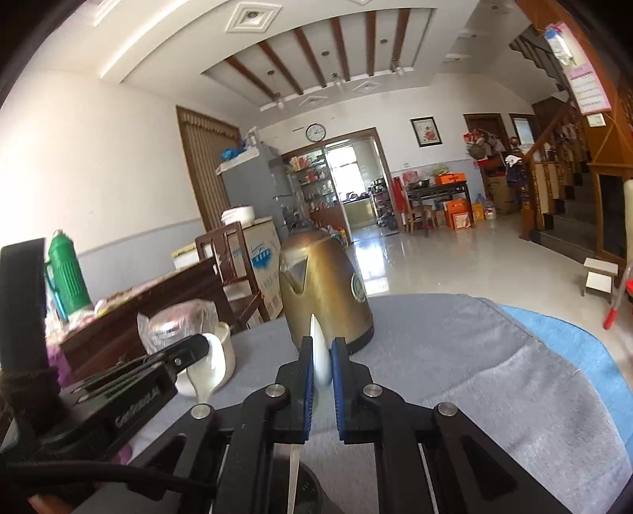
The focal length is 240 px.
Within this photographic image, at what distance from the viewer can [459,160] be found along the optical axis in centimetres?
358.0

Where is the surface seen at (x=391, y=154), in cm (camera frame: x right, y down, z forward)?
(127.3, -223.3, 382.6)

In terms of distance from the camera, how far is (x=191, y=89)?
73.23 inches

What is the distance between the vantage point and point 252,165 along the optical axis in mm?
2570

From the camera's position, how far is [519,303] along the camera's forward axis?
3.967 ft

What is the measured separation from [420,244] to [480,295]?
5.955ft

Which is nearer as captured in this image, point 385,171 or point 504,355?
point 504,355

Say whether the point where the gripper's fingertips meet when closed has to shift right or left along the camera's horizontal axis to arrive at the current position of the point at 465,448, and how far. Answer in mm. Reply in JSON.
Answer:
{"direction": "right", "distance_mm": 44}

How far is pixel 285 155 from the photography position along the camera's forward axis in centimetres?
413.8

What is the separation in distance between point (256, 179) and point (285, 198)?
0.49m

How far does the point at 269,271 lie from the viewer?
216.9 cm

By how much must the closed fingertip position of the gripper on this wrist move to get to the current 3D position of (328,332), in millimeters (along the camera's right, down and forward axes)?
(13, 48, 251)

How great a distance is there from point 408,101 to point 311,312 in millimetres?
4733

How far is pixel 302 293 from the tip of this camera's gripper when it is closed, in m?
0.25

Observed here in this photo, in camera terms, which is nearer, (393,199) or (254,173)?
(254,173)

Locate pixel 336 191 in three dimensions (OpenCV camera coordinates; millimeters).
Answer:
(295, -1598, 4273)

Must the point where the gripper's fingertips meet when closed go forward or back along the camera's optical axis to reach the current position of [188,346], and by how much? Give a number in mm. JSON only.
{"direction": "forward", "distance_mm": 23}

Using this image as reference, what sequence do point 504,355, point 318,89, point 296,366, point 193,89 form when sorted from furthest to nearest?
point 318,89
point 193,89
point 504,355
point 296,366

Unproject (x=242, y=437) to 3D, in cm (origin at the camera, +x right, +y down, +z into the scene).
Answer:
(-2.2, 4.5, 5.6)

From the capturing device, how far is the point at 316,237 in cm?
38.1

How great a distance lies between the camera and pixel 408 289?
201.1 centimetres

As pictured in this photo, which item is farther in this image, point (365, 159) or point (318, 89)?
point (365, 159)

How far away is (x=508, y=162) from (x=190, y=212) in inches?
132.87

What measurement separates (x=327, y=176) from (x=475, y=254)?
9.883 feet

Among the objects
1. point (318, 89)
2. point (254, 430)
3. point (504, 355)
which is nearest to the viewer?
point (254, 430)

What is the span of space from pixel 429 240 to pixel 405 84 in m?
2.92

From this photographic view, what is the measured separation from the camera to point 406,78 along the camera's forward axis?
287.7 cm
